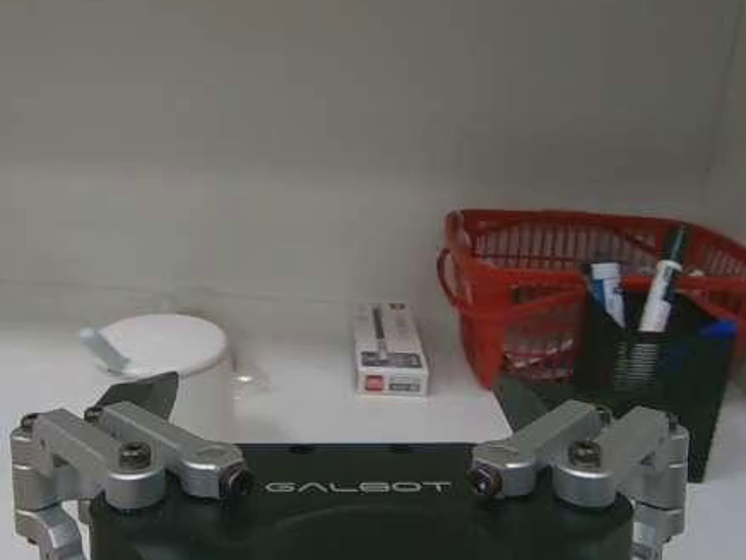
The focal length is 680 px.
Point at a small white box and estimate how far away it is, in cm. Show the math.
Position in the image: (392, 365)
Edge pixels: (355, 350), (421, 350)
Size in pixels = 421 - 355 = 66 px
Real size ≈ 5.7 cm
Depth = focal length × real size / size in pixels = 680 × 5.7 / 66 = 58.7 cm
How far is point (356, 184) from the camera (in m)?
0.69
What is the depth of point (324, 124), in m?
0.68
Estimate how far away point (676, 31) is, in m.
0.62
